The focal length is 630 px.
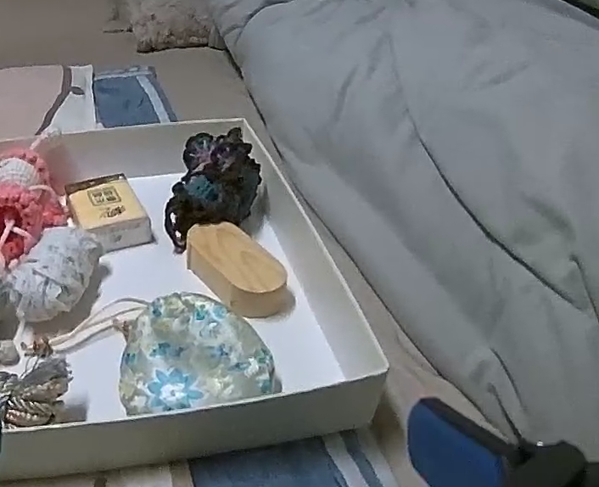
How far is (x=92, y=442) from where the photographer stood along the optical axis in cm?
29.5

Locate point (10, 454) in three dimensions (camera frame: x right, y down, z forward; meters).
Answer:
(-0.145, 0.109, 0.285)

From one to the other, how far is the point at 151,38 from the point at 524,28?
54.3 cm

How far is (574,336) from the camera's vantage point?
331mm

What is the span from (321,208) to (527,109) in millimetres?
208

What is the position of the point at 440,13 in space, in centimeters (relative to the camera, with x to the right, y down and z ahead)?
(14.5, -22.7, 59.0)

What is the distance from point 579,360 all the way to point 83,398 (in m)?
0.289

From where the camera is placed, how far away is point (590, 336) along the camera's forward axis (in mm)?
324

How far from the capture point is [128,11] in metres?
0.945

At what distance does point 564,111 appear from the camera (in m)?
0.423

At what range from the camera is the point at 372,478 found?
0.343m

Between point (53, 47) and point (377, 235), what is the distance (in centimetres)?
62.6

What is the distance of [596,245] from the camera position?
1.096 feet

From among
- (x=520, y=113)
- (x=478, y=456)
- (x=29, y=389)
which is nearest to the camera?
(x=478, y=456)

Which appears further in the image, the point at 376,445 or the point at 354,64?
the point at 354,64

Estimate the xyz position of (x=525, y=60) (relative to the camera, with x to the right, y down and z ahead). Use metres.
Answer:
(0.193, -0.151, 0.492)

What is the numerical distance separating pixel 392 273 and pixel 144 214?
0.194 metres

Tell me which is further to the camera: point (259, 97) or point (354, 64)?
point (259, 97)

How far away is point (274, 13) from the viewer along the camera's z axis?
723 mm

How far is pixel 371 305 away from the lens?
0.476m

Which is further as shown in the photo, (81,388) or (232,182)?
(232,182)

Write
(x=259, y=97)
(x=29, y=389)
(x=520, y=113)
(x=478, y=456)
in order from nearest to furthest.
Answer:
(x=478, y=456), (x=29, y=389), (x=520, y=113), (x=259, y=97)

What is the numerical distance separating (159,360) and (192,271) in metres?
0.121
